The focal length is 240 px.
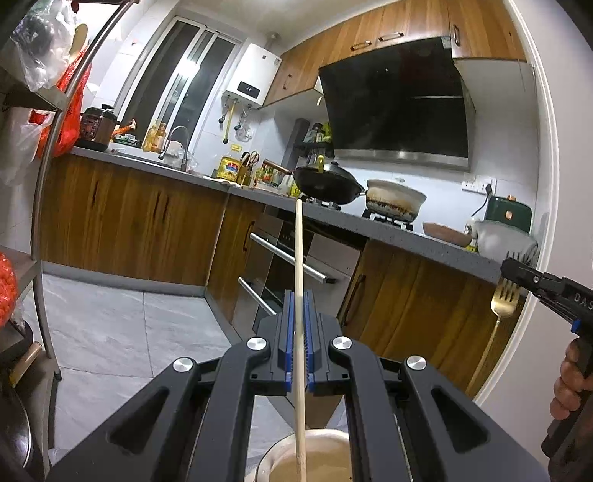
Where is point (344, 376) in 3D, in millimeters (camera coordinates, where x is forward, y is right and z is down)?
(67, 16, 44)

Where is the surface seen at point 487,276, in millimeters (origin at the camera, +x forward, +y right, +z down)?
(327, 354, 66)

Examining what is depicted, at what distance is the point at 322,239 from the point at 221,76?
1.93 meters

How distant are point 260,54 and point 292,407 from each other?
2.38 metres

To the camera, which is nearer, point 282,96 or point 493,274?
point 493,274

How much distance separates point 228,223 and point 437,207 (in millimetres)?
1135

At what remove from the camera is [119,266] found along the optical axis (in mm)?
1113

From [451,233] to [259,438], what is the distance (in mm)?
892

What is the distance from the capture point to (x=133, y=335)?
85.6 cm

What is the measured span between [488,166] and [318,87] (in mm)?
1079

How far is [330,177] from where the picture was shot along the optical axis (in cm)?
102.3

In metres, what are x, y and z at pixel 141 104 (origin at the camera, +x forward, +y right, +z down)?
(1.384, -1.281, -1.129)

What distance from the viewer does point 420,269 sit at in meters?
0.47

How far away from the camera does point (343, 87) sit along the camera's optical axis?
1138 millimetres

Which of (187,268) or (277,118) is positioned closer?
(187,268)

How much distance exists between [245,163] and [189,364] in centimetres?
188.1

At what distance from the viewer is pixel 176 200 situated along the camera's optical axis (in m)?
1.24

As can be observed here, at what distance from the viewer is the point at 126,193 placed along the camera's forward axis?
104.3cm

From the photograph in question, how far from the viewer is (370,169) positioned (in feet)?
4.29

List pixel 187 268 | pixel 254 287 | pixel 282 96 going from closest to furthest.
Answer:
pixel 254 287 → pixel 187 268 → pixel 282 96

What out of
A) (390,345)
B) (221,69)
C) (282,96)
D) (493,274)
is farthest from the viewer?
(221,69)

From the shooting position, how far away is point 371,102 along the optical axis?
105.5 centimetres

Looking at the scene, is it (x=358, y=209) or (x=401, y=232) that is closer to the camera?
(x=401, y=232)
